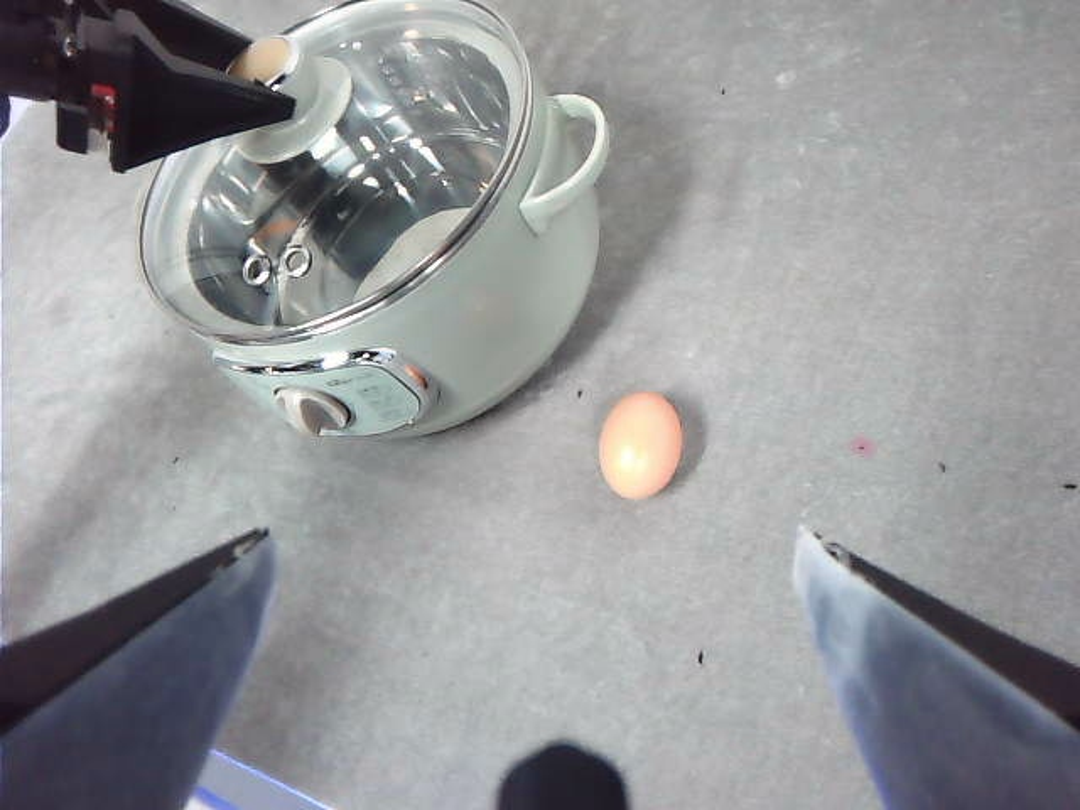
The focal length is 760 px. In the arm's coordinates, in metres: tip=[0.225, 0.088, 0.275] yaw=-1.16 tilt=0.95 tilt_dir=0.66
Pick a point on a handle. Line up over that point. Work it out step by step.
Handle: pixel (572, 161)
Spot straight below the gripper: (727, 742)
Error right in the image ~ -0.037 m
Error up in the image ~ 0.260 m
Image right, in the arm's axes = (cos(yaw), sin(yaw)) = (cos(-1.16), sin(-1.16)) = (0.399, -0.917)
Image up, in the arm's axes = (-sin(yaw), cos(yaw)) = (0.917, 0.399)
Move = error right * image right + error up * image up = -0.037 * (0.399, -0.917) + 0.260 * (0.917, 0.399) = (0.224, 0.138) m
Goal = tip + move = (0.225, 0.088) + (0.224, 0.138) = (0.449, 0.226) m
Distance to move = sqrt(0.224**2 + 0.138**2) = 0.263 m
Lined up already (within 0.02 m)? 0.263 >= 0.02, so no
